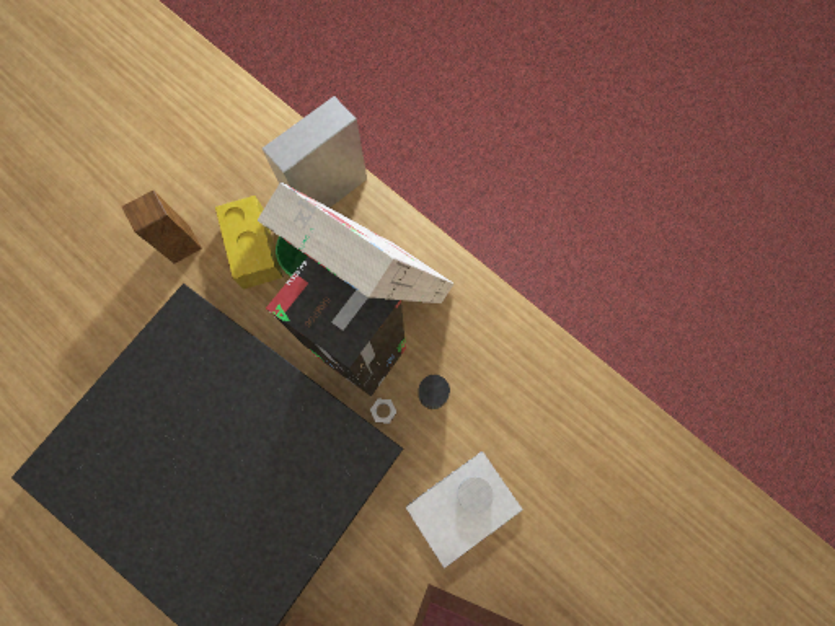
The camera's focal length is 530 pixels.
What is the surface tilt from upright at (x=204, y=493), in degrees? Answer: 90
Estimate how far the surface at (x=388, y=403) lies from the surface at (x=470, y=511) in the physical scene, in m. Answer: 0.106
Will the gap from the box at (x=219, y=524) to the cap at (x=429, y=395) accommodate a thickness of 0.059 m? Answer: No
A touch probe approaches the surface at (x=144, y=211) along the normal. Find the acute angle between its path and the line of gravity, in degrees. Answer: 0
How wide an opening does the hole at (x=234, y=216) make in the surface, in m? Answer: 0.018
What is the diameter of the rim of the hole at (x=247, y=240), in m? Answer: 0.018
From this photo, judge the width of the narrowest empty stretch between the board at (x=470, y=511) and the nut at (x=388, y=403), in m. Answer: 0.062
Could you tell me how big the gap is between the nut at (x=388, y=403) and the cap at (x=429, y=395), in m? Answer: 0.022
